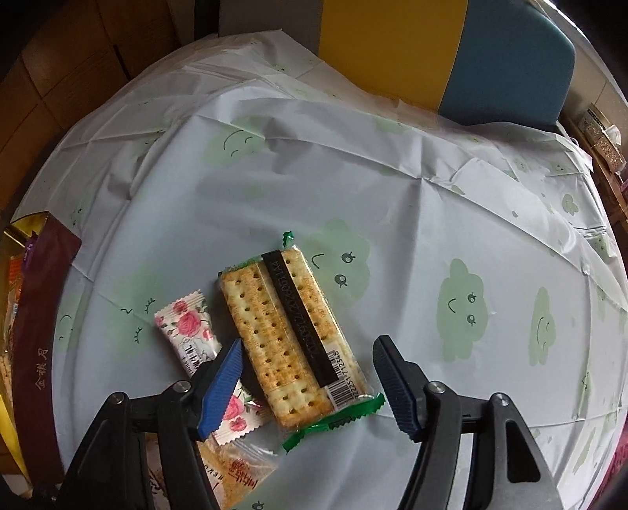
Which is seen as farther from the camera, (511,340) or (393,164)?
(393,164)

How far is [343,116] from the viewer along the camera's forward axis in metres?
0.195

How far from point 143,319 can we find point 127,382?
45mm

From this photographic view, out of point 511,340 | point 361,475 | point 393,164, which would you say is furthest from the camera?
point 393,164

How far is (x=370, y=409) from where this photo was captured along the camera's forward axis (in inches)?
4.18

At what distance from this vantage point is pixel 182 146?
160 mm

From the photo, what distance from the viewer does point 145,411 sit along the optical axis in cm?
6.1

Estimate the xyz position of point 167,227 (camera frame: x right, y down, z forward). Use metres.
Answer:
(-0.100, -0.033, 0.149)

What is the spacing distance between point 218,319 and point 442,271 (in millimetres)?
145

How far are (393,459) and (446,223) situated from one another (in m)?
0.163

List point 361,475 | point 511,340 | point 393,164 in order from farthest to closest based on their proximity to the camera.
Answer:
point 393,164, point 511,340, point 361,475

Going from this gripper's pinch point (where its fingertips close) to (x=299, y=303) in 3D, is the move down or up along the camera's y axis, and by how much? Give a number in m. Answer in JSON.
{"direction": "up", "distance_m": 0.022}

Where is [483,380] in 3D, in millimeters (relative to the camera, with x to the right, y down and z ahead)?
(117, 71, 118)

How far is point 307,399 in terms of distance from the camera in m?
0.105

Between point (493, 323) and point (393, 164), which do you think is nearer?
point (493, 323)

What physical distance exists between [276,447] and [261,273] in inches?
3.85

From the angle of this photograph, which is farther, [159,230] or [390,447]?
[159,230]

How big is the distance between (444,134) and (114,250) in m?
0.632

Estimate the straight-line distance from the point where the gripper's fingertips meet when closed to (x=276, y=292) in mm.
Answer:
33

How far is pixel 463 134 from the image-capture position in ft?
1.420

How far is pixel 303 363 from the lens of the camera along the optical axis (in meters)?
0.110

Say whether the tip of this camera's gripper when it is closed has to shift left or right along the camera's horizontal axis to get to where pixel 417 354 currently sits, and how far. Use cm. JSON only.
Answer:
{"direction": "right", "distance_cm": 6.3}

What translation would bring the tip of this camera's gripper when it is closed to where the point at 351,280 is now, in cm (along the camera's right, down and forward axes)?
(2.4, -3.3, 1.2)

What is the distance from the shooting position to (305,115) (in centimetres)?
19.2

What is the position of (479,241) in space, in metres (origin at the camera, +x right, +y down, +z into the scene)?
(0.131, -0.025, 0.151)

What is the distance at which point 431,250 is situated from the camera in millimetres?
148

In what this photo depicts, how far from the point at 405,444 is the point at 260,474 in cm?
8.4
